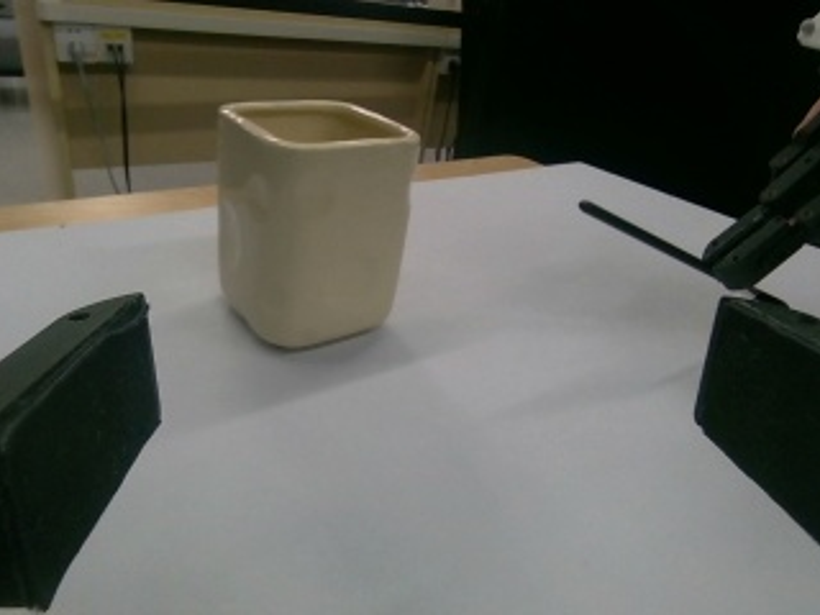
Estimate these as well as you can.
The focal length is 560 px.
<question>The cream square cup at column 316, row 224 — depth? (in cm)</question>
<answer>24.7 cm</answer>
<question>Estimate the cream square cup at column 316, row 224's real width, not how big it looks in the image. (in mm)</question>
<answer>96 mm</answer>
